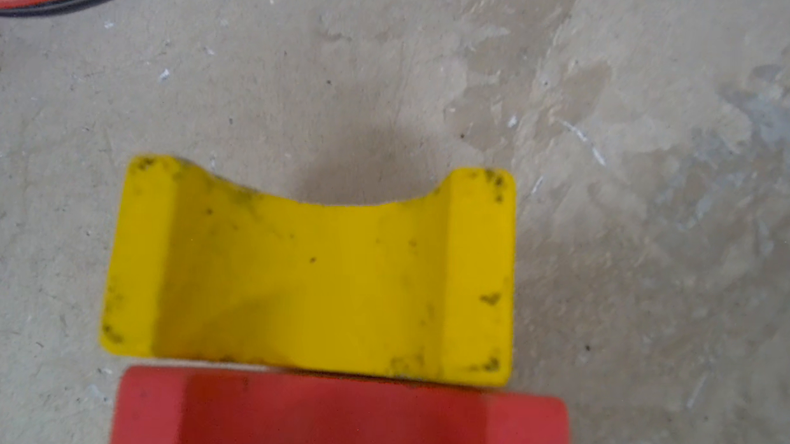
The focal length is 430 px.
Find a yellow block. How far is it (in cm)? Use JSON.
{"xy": [249, 278], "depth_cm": 7.4}
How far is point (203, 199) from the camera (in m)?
0.069
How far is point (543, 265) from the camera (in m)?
0.117
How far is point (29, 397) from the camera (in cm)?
12.1
